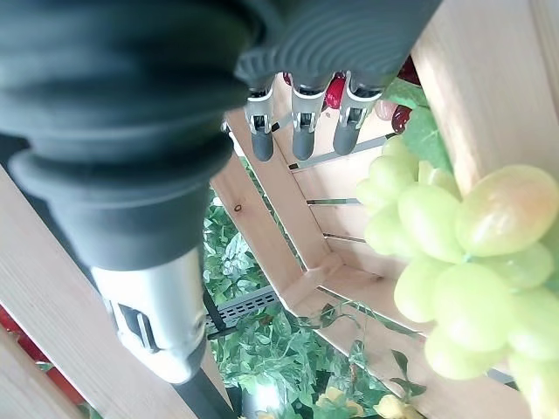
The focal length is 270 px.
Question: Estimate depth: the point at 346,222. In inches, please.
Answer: I'd estimate 14.6 in.

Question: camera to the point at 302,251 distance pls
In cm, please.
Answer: 43.7 cm from the camera.

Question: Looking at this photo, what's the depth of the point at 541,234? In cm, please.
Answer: I'd estimate 7.6 cm.

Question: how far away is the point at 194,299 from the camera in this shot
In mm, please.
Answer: I'd say 78 mm.

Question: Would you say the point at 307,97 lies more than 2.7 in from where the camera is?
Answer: Yes.

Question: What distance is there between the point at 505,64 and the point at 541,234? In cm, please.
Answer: About 6.1 cm apart.

